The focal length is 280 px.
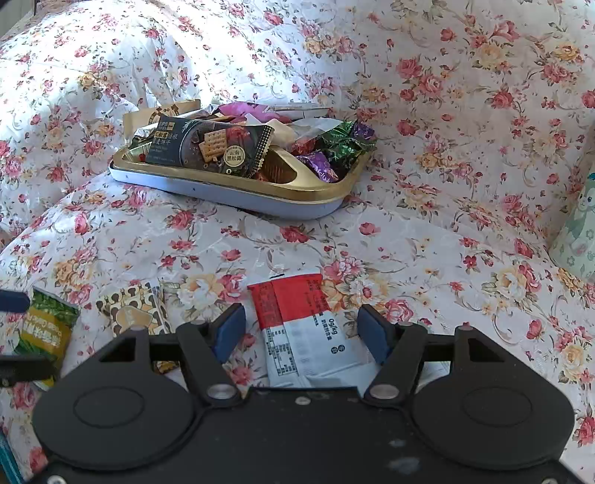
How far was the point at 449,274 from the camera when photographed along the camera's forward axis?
18.5cm

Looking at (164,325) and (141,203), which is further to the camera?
(141,203)

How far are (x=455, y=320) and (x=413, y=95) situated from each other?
245mm

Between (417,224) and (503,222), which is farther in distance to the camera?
(503,222)

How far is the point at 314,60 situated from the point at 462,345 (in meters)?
0.345

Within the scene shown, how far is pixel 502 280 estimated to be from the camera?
17.7 cm

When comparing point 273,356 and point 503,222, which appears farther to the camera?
point 503,222

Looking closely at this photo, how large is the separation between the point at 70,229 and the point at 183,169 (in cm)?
14.6

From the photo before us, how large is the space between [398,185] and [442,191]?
0.055m

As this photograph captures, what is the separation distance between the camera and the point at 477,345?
0.072m

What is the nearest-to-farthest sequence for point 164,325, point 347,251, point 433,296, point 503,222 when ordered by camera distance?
point 164,325, point 433,296, point 347,251, point 503,222

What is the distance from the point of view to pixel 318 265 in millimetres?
193

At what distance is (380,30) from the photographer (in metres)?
0.215

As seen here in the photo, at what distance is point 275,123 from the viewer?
256mm

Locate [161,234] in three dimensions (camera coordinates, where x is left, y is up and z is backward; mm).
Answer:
(123, 9, -215)

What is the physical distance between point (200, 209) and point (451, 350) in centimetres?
22.4

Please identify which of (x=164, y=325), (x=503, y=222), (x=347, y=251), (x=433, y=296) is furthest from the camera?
(x=503, y=222)

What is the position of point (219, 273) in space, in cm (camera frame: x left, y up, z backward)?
(5.9, -2.0, -18.6)

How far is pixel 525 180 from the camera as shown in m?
0.250

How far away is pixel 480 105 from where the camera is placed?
23.0 centimetres

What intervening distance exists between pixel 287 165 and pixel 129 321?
164mm

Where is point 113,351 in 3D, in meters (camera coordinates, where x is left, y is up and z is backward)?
(0.058, -0.033, -0.065)

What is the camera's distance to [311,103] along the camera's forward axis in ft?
1.160
